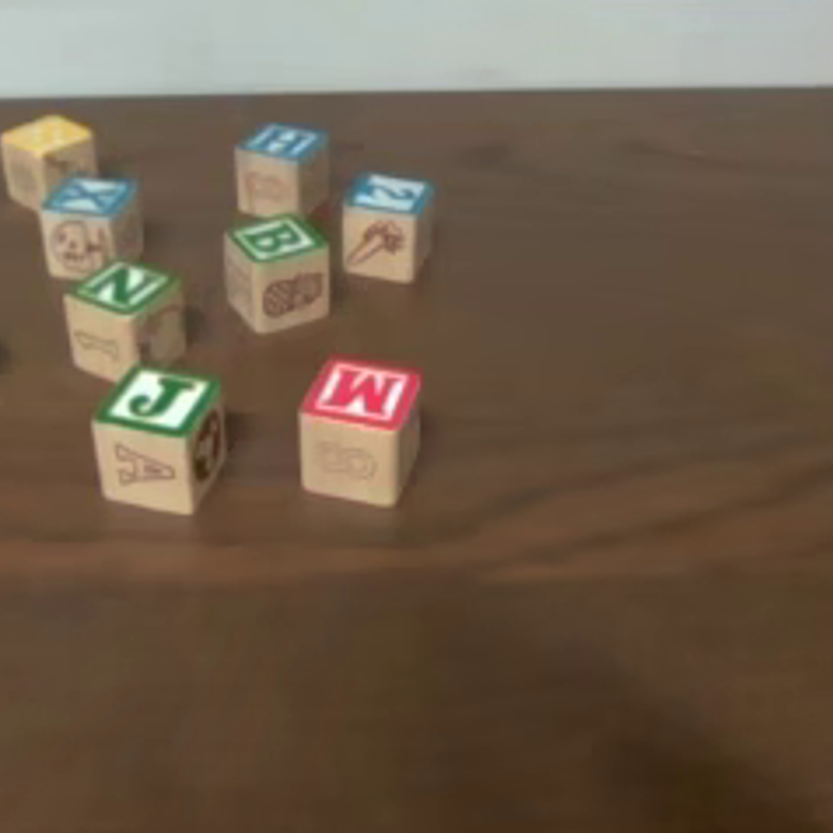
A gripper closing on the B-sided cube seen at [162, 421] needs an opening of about 41 millimeters.
